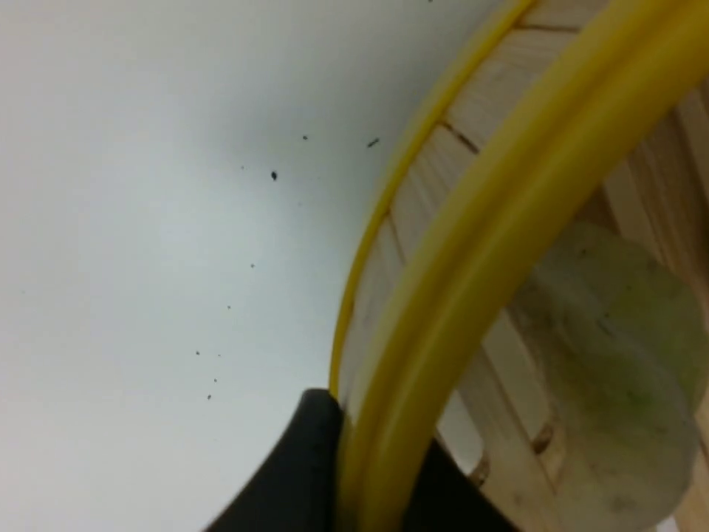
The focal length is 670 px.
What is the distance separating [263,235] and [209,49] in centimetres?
4.2

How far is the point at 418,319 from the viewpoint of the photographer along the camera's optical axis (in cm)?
6.7

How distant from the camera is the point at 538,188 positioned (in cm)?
6.1

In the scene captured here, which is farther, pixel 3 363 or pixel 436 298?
pixel 3 363

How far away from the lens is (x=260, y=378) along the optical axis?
17.2 centimetres

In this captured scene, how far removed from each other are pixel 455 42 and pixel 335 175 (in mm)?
37

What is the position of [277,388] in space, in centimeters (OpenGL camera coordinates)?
(-2.0, -3.2, -17.3)

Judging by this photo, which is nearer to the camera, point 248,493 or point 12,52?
point 248,493

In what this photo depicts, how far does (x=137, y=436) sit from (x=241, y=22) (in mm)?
110

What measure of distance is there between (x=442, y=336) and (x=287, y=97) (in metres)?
0.09

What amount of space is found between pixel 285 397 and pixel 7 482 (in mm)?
83

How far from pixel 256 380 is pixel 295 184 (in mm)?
55

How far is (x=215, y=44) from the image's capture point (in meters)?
0.14

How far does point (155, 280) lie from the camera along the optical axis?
15.9 centimetres

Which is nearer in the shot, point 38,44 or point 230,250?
point 38,44

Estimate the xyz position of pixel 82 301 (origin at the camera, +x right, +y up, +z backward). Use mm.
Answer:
(-66, -9, -161)

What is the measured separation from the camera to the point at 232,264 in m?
0.16

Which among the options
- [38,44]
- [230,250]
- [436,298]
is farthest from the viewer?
[230,250]

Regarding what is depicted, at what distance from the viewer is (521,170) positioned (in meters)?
0.06

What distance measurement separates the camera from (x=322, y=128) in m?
0.14

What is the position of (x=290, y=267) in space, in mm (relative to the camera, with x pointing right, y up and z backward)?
(-15, 0, -159)

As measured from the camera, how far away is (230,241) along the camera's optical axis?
0.510ft

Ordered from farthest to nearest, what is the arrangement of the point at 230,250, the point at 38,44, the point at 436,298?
the point at 230,250, the point at 38,44, the point at 436,298
